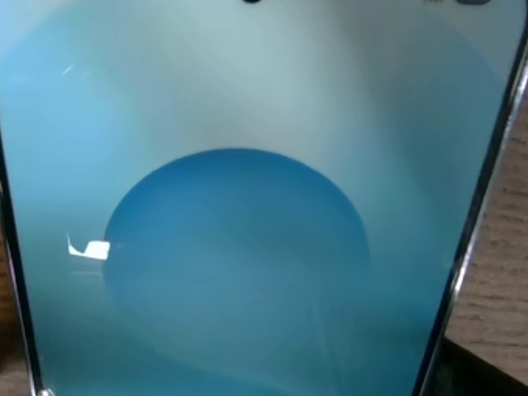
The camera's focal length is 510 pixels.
How far apart sideways are the gripper tips and the phone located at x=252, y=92, and in what direction? Reply in plain English. Taken left-right from the claw, the phone is located 0.7 cm to the right.
Determine, in the wrist camera frame, whether the TCP must shift up or down to point straight at the phone. Reply in plain English. Per the wrist feed, pointing the jaws at the phone needs a move up.
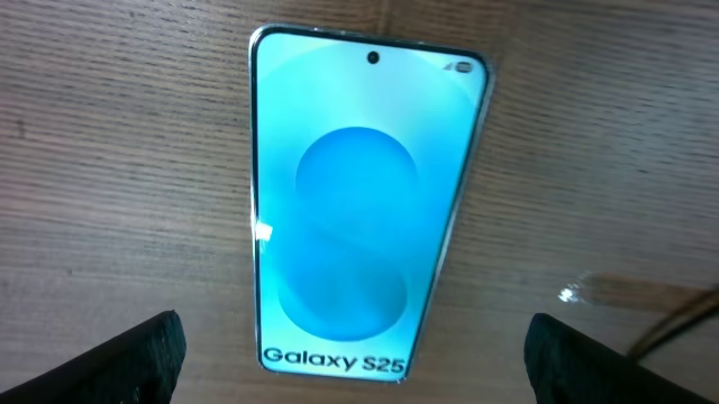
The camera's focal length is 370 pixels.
How far apart sideways are the gripper tips and the phone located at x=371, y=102, and in what direction? Reply in plain English. Taken left-right from the claw, the phone is located 0.4 cm to the right.
Determine, in the wrist camera frame, whether the TCP must shift up or down to point straight at the phone. Reply in plain English. Per the wrist feed, pointing the jaws at the phone needs a move up.
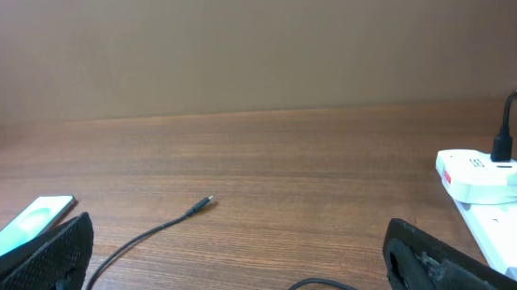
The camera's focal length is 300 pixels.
How far apart sideways are the gripper tips and the phone, and in what direction? Reply in plain English. Taken left-right from the claw, the phone is located 27.8 cm to the left.
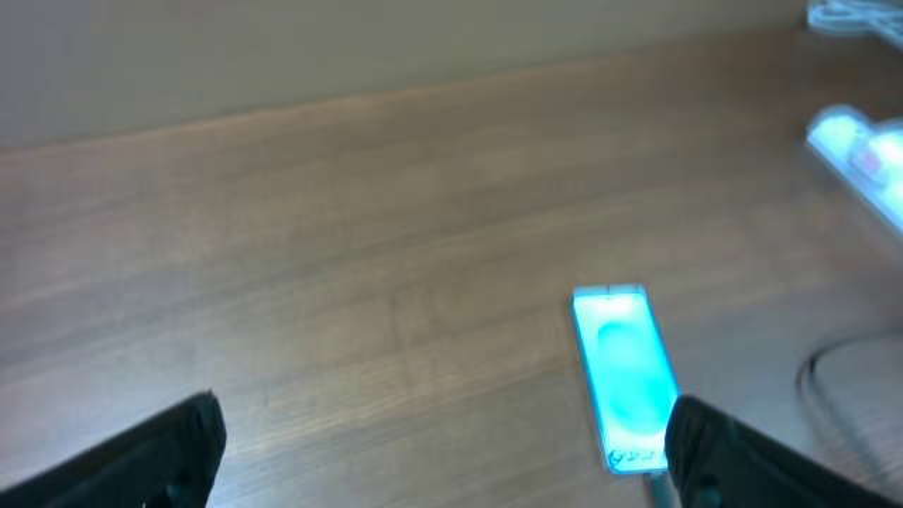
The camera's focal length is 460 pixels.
How far apart sideways are the gripper tips and the phone, and in what direction? Reply in plain English. Taken left-right from the claw, the phone is located 14.6 cm to the right.
